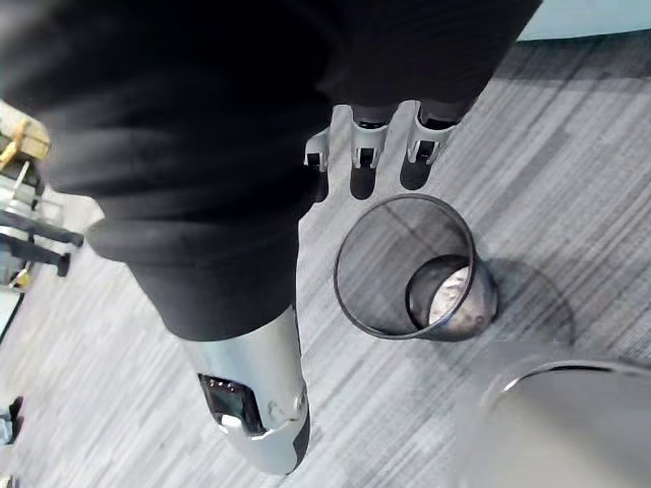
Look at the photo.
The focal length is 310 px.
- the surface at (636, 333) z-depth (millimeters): 434
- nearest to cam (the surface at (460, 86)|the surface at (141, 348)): surface at (460, 86)
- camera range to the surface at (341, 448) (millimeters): 653
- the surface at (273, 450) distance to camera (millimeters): 70
